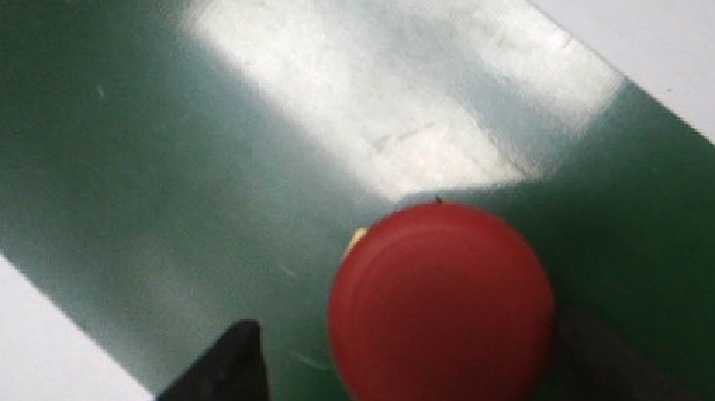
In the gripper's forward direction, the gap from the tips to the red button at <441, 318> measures 1.0 cm.
